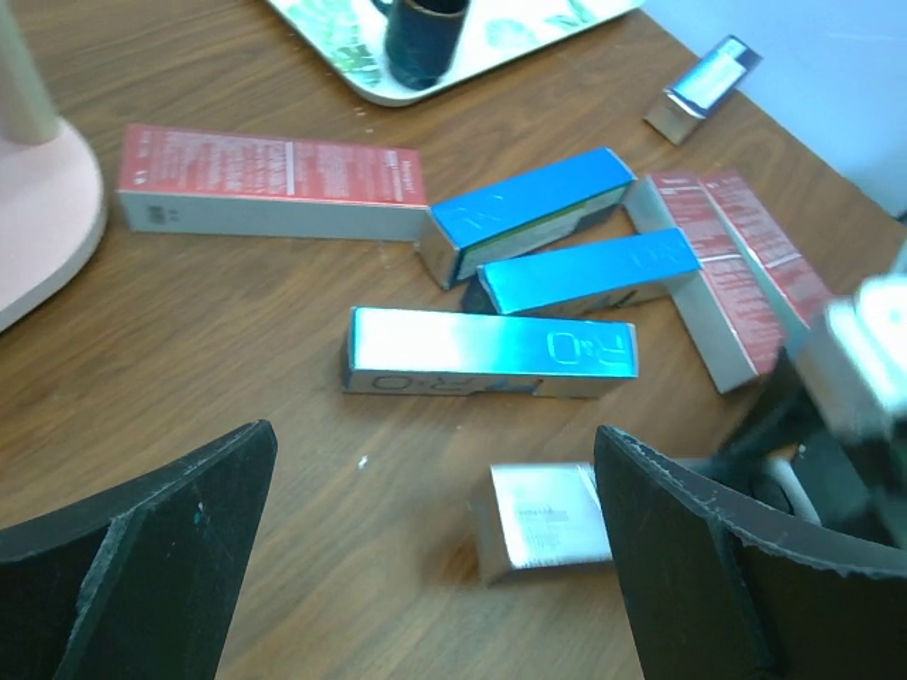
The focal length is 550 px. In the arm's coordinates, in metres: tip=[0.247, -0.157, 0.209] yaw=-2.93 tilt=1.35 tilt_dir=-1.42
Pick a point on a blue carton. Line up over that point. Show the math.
Blue carton: at (527, 211)
Spot straight below the gripper: (361, 547)
Gap right in the image ≈ 0.097 m
Gap up in the image ≈ 0.230 m
Image right, in the arm's axes = (cos(yaw), sin(yaw)) = (cos(-2.93), sin(-2.93)) = (-0.978, -0.210)
Image up, in the arm's axes = (-sin(yaw), cos(yaw)) = (0.210, -0.978)
Move = gap right × image right + gap up × image up = 0.097 × (-0.978, -0.210) + 0.230 × (0.210, -0.978) = (-0.047, -0.245) m
Goal = tip + move = (0.247, -0.157) + (-0.047, -0.245) = (0.200, -0.402) m
Length of the move = √((-0.047)² + (-0.245)²) = 0.249 m
Already lined up (within 0.02 m)? 0.249 ≥ 0.02, so no
